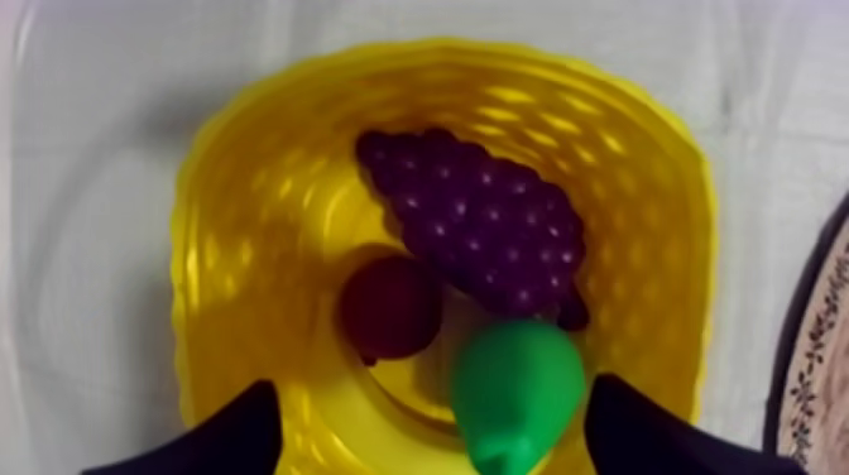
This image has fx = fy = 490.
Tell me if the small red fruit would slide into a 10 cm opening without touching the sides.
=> yes
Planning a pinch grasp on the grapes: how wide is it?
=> 6.3 cm
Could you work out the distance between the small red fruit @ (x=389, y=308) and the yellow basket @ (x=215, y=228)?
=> 9.4 cm
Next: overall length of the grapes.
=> 12.7 cm
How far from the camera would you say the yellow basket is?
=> 17.6 cm
